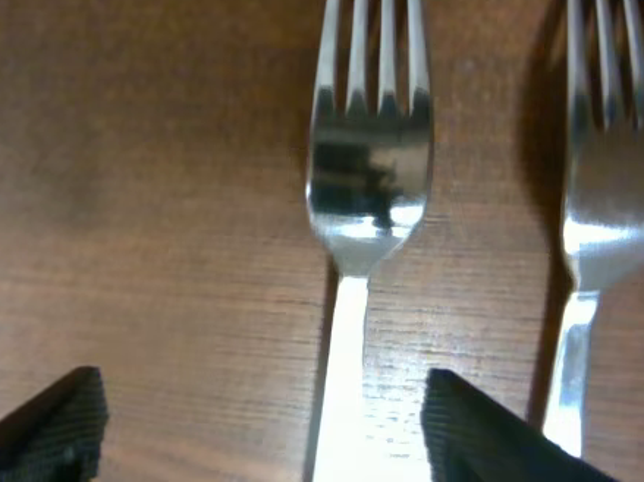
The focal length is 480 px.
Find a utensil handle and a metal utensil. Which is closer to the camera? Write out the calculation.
Utensil handle: at (564, 418), depth ≈ 13.0 cm
Metal utensil: at (371, 147), depth ≈ 10.4 cm
Depths: 10.4 < 13.0
Answer: metal utensil
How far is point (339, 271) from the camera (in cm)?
12.4
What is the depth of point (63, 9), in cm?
11.5
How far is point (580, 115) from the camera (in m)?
0.104
